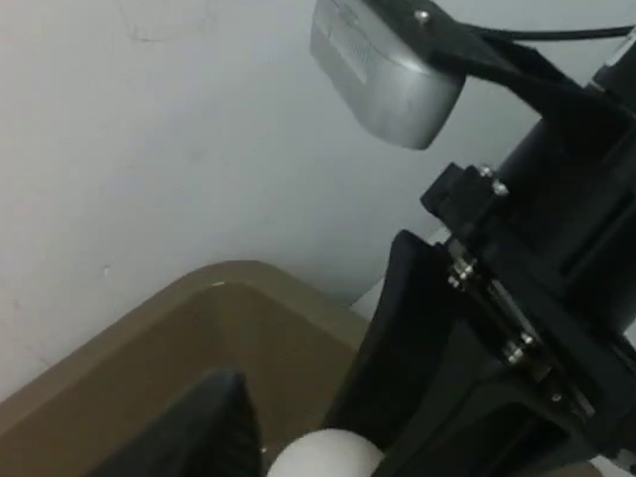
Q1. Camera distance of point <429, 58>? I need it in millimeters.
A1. Close to 253 millimeters.

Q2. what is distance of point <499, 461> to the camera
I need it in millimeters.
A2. 292 millimeters, roughly.

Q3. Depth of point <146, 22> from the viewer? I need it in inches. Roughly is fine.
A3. Its depth is about 17 inches.

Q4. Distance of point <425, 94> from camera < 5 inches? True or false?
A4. false

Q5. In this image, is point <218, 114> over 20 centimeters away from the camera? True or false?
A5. true

